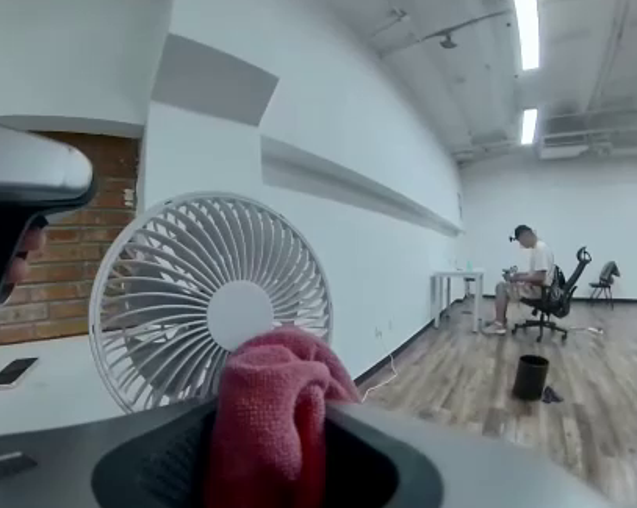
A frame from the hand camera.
Seen from the camera, the spot at [307, 69] lies at a depth of 3.9ft.
Looking through the camera, the spot at [453, 338] is about 8.2ft away.
The spot at [449, 252] lies at roughly 13.0ft from the camera.
The range from the camera to the spot at [415, 153] is 8.0ft.
In this image, the depth of the spot at [424, 224] is roughly 9.6ft.
